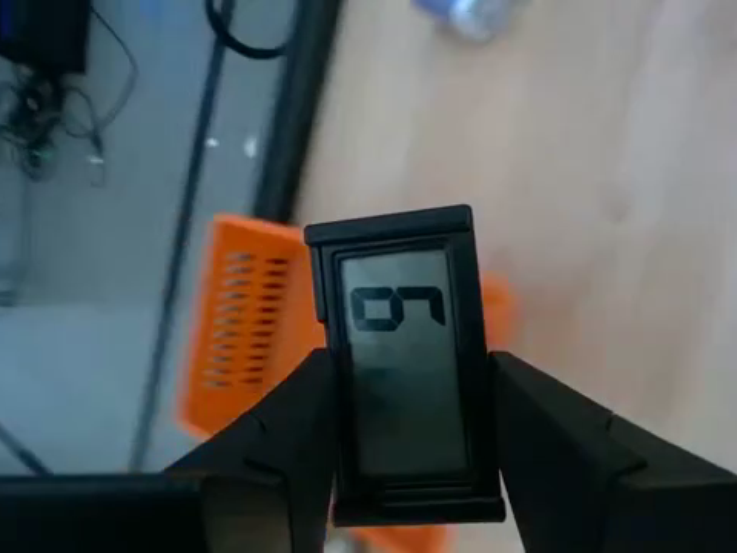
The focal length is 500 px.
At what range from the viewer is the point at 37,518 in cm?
3.6

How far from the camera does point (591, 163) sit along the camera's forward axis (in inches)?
8.21

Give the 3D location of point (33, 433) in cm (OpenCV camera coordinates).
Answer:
(-137.3, 64.4, 199.9)

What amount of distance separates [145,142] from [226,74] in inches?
16.33

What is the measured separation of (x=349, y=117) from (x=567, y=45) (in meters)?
0.113

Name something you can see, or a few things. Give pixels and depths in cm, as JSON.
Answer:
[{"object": "orange tray", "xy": [240, 331], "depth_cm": 26.3}]

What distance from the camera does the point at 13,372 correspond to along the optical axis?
210.8 centimetres

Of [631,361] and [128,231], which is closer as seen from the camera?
[631,361]

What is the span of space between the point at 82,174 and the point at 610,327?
6.889ft

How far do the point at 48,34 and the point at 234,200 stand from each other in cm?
107.6

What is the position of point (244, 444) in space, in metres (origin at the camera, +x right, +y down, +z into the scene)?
(-0.016, 0.022, 0.065)

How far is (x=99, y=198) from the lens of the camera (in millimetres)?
1815

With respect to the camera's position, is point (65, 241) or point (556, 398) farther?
point (65, 241)

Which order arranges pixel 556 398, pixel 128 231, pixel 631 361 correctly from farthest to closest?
pixel 128 231, pixel 631 361, pixel 556 398

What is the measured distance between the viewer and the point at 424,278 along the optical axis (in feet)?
0.321

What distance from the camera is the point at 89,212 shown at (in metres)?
1.849

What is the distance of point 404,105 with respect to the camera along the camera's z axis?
0.837 feet

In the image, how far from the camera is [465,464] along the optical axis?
9.5 centimetres
